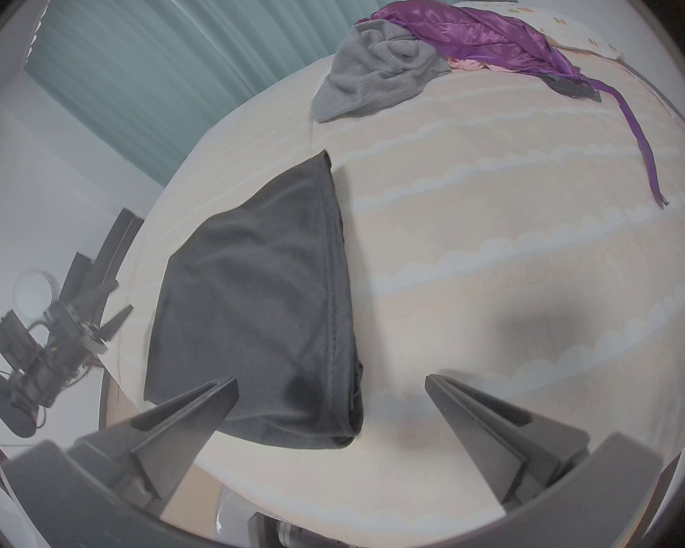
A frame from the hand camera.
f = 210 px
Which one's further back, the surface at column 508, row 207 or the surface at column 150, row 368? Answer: The surface at column 150, row 368.
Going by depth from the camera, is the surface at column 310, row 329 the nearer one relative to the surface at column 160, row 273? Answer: Yep.
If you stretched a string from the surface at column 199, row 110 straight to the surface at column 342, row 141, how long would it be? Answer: About 73.0 inches.
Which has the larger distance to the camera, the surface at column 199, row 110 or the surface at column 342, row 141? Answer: The surface at column 199, row 110.
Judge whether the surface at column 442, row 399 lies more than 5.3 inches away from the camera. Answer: Nope.
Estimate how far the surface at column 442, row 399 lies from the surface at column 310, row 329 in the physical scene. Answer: About 3.5 inches.
